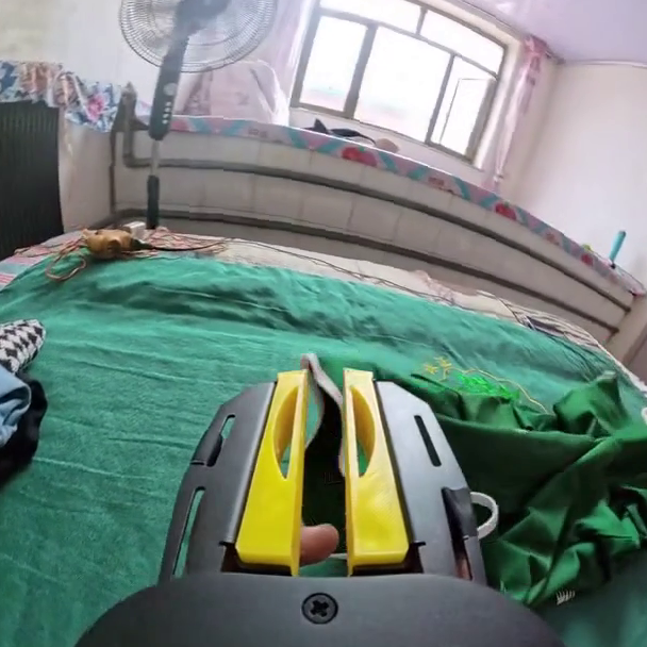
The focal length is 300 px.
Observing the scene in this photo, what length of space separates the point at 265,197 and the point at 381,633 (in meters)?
1.546

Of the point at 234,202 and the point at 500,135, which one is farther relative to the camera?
the point at 500,135

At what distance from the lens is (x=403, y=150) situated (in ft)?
10.396

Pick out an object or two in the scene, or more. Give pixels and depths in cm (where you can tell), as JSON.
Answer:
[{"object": "green shirt", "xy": [581, 486]}, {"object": "green bed cover", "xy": [134, 392], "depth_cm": 31.4}]

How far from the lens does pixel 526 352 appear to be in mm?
637

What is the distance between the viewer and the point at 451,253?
63.29 inches

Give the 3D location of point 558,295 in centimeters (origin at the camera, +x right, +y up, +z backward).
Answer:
(168.4, 27.6, -178.3)

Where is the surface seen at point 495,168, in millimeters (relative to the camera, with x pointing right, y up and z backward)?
(2106, 2031, -3192)

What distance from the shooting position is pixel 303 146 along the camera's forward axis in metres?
1.276

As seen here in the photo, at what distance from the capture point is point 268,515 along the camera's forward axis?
0.062m

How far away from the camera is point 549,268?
166.3cm

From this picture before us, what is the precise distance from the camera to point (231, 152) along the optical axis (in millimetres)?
1266

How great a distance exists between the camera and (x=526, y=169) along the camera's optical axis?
3138 mm

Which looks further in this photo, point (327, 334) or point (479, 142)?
point (479, 142)

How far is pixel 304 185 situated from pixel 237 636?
1526 millimetres

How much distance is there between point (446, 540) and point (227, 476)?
2.36 inches

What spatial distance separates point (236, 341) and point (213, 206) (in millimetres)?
1205

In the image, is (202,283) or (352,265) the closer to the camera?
(202,283)
